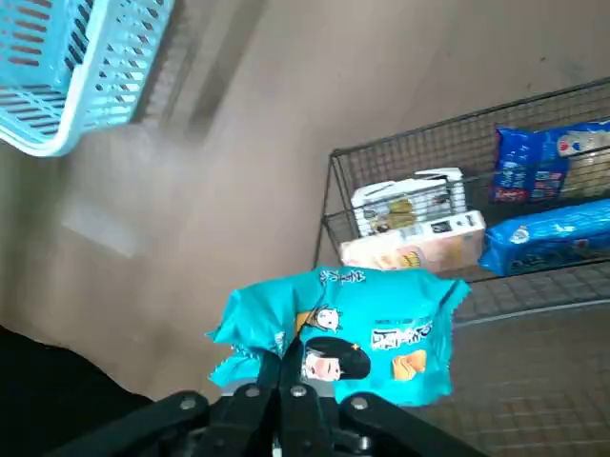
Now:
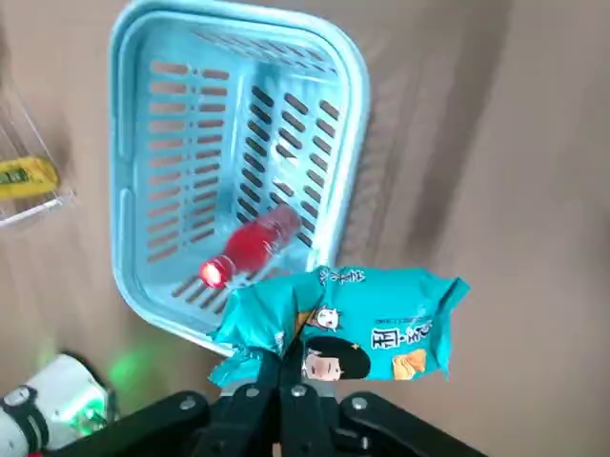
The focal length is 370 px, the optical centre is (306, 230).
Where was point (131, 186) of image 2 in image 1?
out of view
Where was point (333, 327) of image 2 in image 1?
moved
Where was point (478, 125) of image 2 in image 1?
[251, 38]
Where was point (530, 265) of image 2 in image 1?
[267, 153]
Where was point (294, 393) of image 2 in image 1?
on the gripper
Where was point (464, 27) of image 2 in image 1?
out of view
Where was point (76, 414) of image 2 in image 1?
out of view
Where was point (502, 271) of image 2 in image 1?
[250, 154]
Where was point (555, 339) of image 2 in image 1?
[273, 211]
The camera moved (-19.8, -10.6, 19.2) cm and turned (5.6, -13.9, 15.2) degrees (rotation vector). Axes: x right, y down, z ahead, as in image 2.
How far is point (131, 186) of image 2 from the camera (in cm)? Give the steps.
Match in image 1: out of view, so can't triangulate
Depth by eye ≈ 37.5 cm
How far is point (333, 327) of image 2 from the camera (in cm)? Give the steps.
Match in image 1: it moved, so can't triangulate
Depth by eye ≈ 15.0 cm
